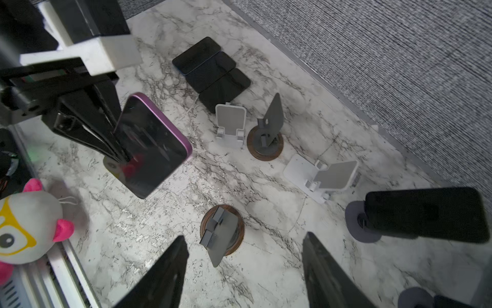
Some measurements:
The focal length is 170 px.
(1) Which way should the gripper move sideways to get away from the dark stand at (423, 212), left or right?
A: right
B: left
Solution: B
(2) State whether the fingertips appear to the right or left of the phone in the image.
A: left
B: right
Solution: B
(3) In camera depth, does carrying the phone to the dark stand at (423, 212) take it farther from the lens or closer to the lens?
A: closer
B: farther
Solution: B
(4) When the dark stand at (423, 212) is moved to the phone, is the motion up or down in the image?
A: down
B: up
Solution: B
